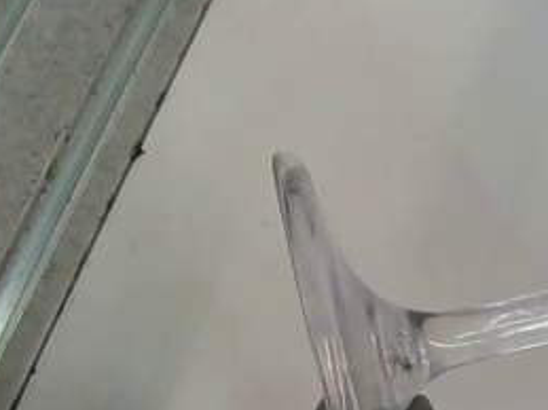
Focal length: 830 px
- If you measured straight from the spot at pixel (485, 214) to the spot at pixel (187, 43) with a ruler, what would you get? Roughly is fine.
- The distance is about 8 inches.
- how far away is the spot at pixel (202, 347) from the camera in this shot
Roughly is fine.
- Looks like 9 inches.
- How far is the spot at pixel (384, 104) from the spot at pixel (43, 241)? Roughly is fine.
- Around 6 inches, point to point.
- How much distance separates the camera from the spot at pixel (485, 214)? Roughly is fine.
- The depth is 15 inches.
- Which is the more faraway one, the spot at pixel (43, 241) or the spot at pixel (265, 72)?
- The farther one is the spot at pixel (265, 72).
- Give me the depth of the spot at pixel (384, 104). Roughly is fine.
- I'd estimate 12 inches.
- what is distance between the spot at pixel (544, 125) and the spot at pixel (265, 72)
Roughly is fine.
- Best guess: 9 inches.
- Camera-to-spot at pixel (187, 43) range? Roughly is fine.
- Approximately 9 inches.
